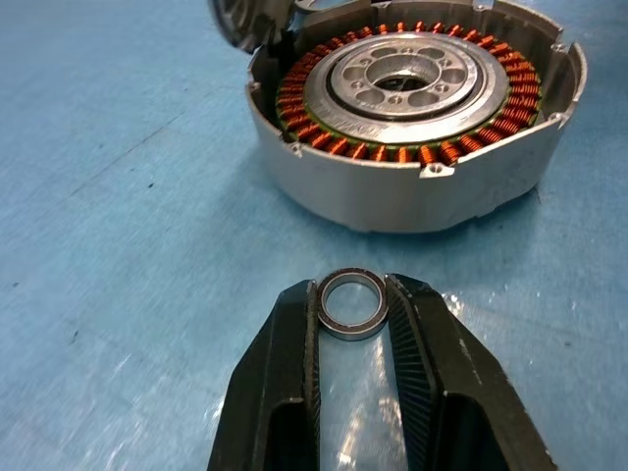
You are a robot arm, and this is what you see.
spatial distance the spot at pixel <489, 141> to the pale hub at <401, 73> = 4.3 cm
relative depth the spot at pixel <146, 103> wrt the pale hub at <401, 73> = 5.1 cm
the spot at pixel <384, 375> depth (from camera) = 9.5 cm
